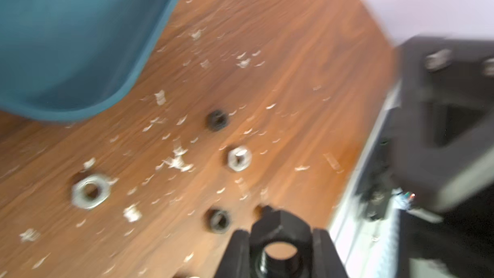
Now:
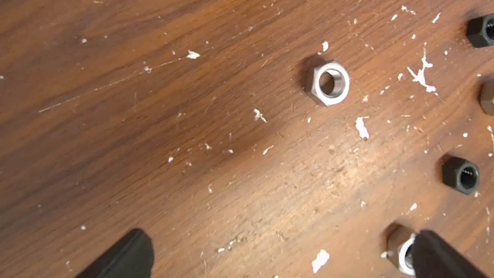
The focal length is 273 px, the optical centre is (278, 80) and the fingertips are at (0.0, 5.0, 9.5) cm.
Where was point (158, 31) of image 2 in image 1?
out of view
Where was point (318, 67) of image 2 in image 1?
[76, 184]
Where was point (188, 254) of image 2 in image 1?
out of view
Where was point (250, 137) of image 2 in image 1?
[19, 258]
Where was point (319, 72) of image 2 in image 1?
[78, 187]
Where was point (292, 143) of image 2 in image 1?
[64, 248]
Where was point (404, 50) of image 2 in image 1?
[159, 149]
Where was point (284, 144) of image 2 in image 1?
[56, 252]
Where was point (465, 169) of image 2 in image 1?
[219, 216]
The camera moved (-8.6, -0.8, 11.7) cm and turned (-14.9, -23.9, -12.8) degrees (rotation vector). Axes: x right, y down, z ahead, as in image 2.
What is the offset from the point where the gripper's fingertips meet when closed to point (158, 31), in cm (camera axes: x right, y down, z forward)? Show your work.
Match in image 1: out of view, so can't triangulate
Depth by eye: about 14.7 cm
Right of the camera = (x - centre x) * depth / focal length = (158 - 278) * 14.7 / 273 = -6.5 cm
Down from the camera = (y - centre y) * depth / focal length = (31 - 80) * 14.7 / 273 = -2.6 cm
Offset = (right, down, depth) - fingertips = (-6.5, -2.6, 14.7) - (0.0, 5.0, 9.5) = (-6.5, -7.6, 5.2) cm
Between the fingers? no
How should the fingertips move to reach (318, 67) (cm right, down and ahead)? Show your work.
Match in image 1: (76, 184)
Lens distortion: small
With the camera's turn undone = (76, 184) rotated by (14.9, 23.9, 12.8) degrees = (215, 71)
Disparity in x = 215 - 318 = -103 px
Pixels from centre = 215 - 278 = -63 px
Depth = (focal length * move right - pixels from centre * move ahead) / disparity = (273 * (-8.6) - (-63) * 11.7) / (-103) = (-2347.8 - (-737.1)) / (-103) = -1610.7 / (-103) = 15.6 cm
Right of the camera = (x - centre x) * depth / focal length = (318 - 278) * 15.6 / 273 = 2.3 cm
Down from the camera = (y - centre y) * depth / focal length = (67 - 80) * 15.6 / 273 = -0.7 cm
Offset = (right, down, depth) - fingertips = (2.3, -0.7, 15.6) - (0.0, 5.0, 9.5) = (2.3, -5.7, 6.1) cm
Between the fingers? no
